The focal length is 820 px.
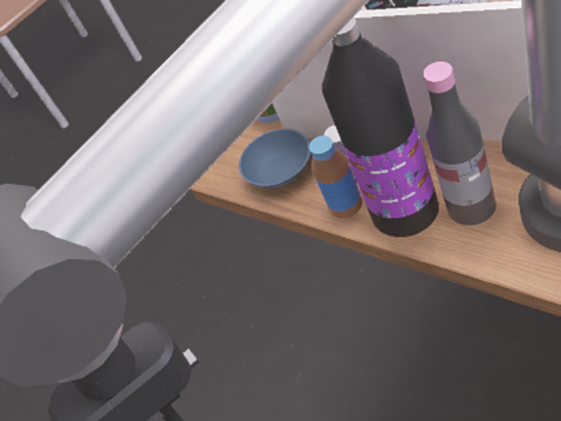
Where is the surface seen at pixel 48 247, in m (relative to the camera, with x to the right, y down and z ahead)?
(-0.140, 0.022, 0.492)

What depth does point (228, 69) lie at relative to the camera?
1.709 feet

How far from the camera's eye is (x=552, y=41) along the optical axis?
0.76 meters

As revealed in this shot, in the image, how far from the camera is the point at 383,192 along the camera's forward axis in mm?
974

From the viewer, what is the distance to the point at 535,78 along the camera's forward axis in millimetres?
806

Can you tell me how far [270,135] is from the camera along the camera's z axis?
3.910 ft

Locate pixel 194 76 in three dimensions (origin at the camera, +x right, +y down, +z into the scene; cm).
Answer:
(-5.5, -8.6, 52.0)

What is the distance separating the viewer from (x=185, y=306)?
225.1cm

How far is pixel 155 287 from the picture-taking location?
2328mm

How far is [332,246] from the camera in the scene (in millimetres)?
2221

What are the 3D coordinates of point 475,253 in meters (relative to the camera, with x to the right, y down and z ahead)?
(0.231, 0.050, 0.991)

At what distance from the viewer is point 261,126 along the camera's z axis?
4.101 feet
